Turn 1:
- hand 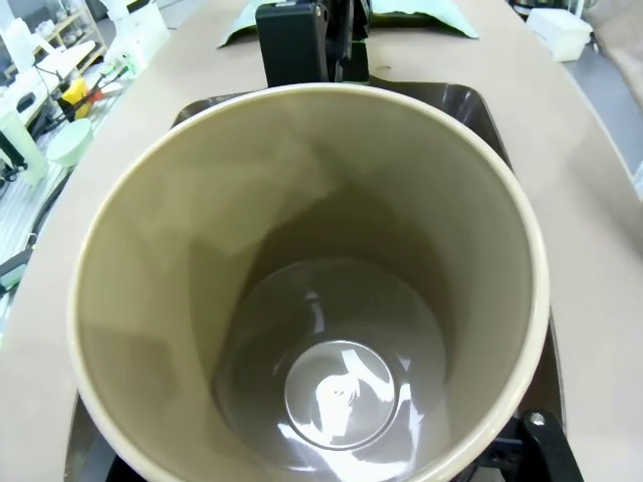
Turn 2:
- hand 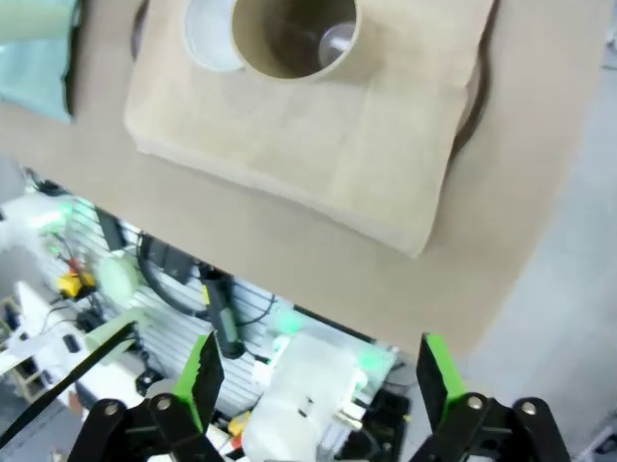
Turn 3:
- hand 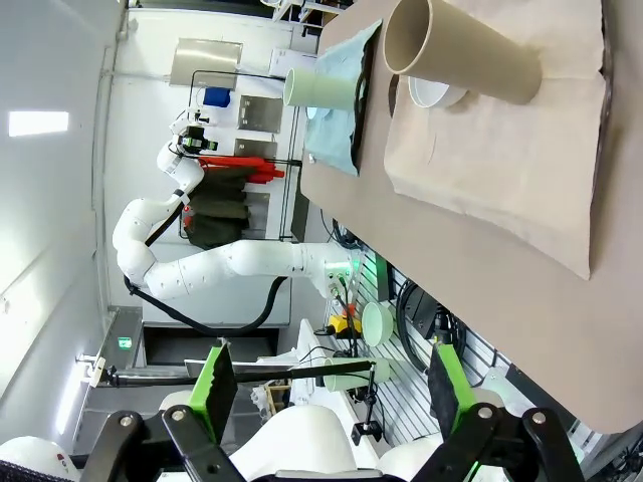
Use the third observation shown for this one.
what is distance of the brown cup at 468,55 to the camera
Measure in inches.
10.4
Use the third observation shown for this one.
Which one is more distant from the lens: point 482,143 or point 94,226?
point 94,226
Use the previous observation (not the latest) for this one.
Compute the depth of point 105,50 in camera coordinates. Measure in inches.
17.3
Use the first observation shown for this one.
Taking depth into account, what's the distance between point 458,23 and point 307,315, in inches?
18.0
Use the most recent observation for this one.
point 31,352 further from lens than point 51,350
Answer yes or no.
no
